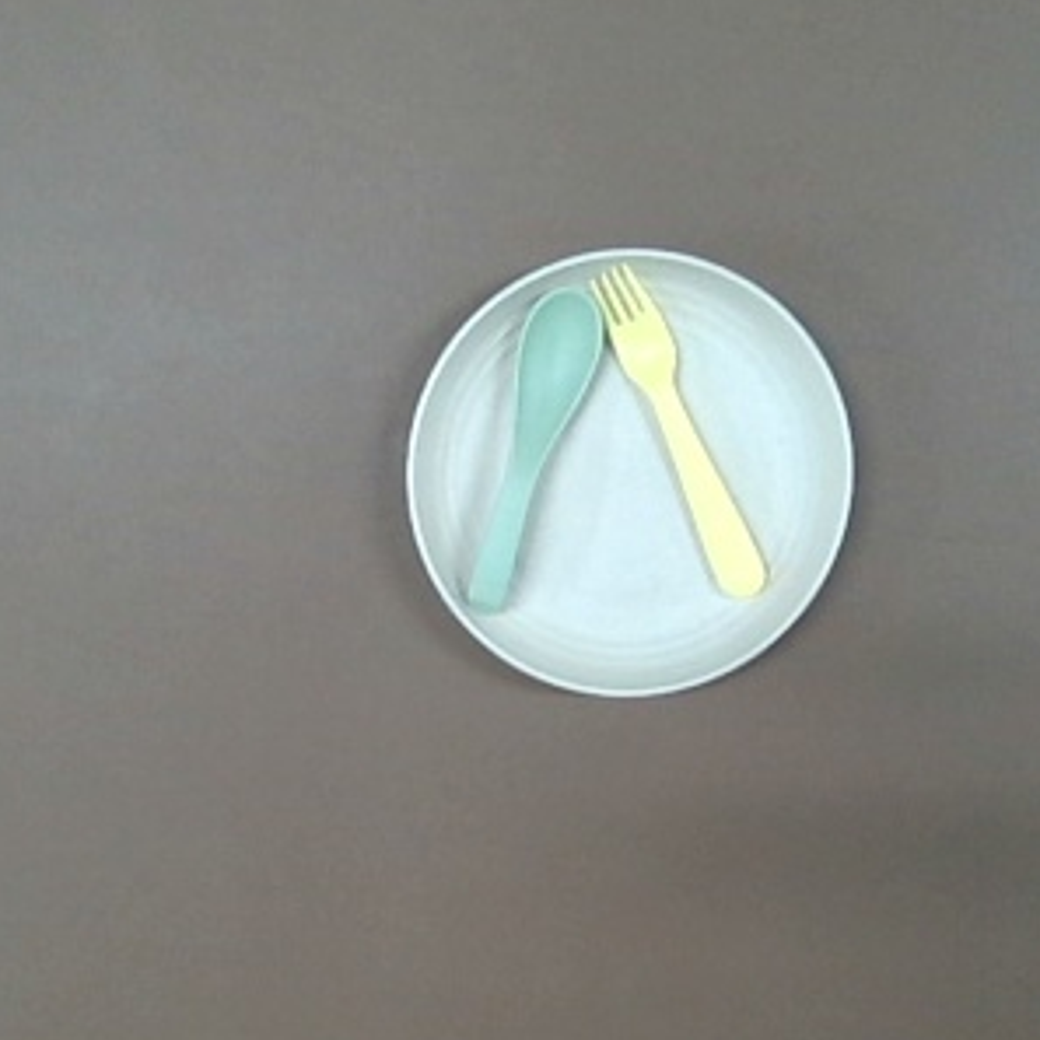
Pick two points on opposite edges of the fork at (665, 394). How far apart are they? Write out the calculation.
Actual size: about 16.1 cm
Edge pixels: (610, 267), (754, 595)
Apparent size = sqrt((754 - 610)^2 + (595 - 267)^2) = 358 px
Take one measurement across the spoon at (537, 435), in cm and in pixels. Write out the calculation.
Actual size: about 14.5 cm
Edge pixels: (495, 607), (574, 291)
Apparent size = sqrt((574 - 495)^2 + (607 - 291)^2) = 326 px
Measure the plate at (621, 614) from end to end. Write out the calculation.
Actual size: about 20.0 cm
Edge pixels: (630, 250), (630, 695)
Apparent size = 695 - 250 = 445 px
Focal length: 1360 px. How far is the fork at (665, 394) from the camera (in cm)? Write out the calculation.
Depth = focal length * actual size / apparent size = 1360 * 16.1 / 358 = 61.2 cm
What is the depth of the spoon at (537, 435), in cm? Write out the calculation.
Depth = focal length * actual size / apparent size = 1360 * 14.5 / 326 = 60.5 cm
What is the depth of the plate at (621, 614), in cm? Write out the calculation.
Depth = focal length * actual size / apparent size = 1360 * 20.0 / 445 = 61.1 cm
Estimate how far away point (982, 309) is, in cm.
61.6
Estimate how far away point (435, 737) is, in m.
0.65
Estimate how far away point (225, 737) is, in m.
0.66
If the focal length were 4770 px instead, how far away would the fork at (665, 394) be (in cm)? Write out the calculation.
Depth = focal length * actual size / apparent size = 4770 * 16.1 / 358 = 214.5 cm
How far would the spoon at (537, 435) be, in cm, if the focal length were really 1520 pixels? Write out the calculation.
Depth = focal length * actual size / apparent size = 1520 * 14.5 / 326 = 67.6 cm
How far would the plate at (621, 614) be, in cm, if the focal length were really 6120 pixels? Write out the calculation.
Depth = focal length * actual size / apparent size = 6120 * 20.0 / 445 = 275.1 cm
